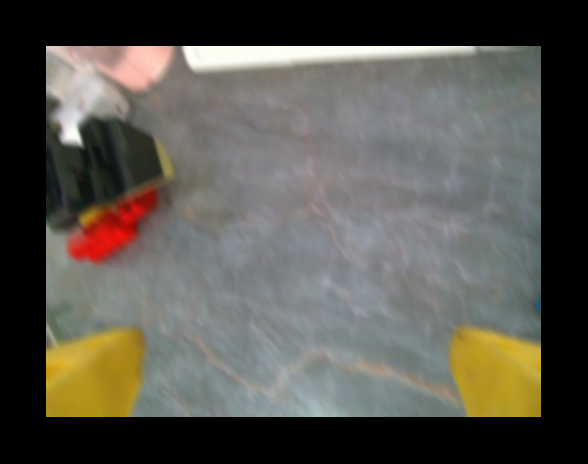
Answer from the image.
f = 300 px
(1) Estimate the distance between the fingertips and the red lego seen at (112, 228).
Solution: 9.9 in
